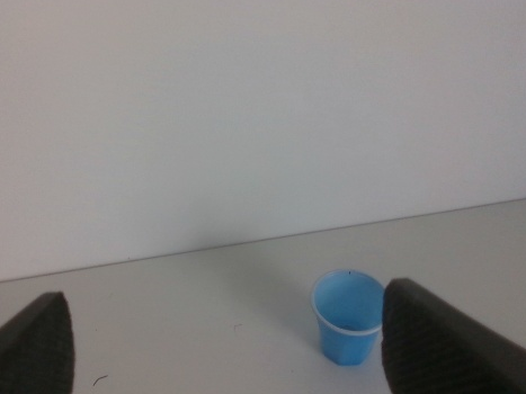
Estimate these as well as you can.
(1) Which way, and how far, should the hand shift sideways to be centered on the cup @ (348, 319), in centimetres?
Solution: 12.8 right
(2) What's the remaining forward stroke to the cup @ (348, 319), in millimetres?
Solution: 324
